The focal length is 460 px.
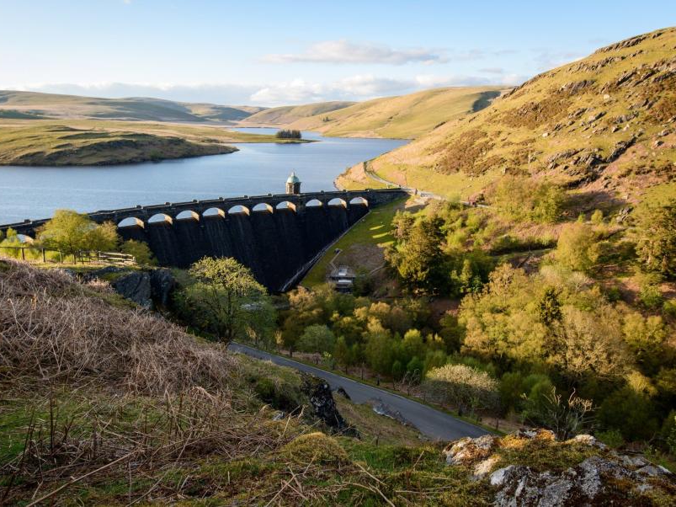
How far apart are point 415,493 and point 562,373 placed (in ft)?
133

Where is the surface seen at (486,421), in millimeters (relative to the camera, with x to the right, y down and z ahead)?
(11392, 12988, 36051)

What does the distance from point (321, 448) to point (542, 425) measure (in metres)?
34.6

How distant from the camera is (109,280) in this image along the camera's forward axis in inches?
1246

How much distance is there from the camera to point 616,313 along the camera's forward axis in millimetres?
46864

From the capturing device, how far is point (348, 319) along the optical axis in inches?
1944

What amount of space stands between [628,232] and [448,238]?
23870mm

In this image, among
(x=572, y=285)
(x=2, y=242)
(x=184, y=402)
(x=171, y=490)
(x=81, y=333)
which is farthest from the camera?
(x=572, y=285)

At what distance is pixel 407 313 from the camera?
54.9m

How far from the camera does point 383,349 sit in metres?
43.1

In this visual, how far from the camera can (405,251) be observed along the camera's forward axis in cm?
6533

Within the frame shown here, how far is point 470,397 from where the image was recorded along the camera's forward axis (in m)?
36.4

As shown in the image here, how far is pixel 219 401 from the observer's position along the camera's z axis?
374 inches

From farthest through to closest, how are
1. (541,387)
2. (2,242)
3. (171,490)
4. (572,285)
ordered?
(572,285) > (2,242) > (541,387) > (171,490)

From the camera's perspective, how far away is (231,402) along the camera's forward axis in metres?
11.1

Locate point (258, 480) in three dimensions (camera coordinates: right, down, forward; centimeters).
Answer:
(-114, 326, 652)

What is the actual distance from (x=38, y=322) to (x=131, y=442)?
5703 mm

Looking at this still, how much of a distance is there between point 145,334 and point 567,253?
57.6 m

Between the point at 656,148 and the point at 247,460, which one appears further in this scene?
the point at 656,148

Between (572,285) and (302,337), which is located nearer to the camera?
(302,337)

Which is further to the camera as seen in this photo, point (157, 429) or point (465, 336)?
point (465, 336)

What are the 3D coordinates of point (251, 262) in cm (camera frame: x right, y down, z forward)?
(-1466, 151, 7629)

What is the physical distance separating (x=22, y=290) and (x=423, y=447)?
13232mm
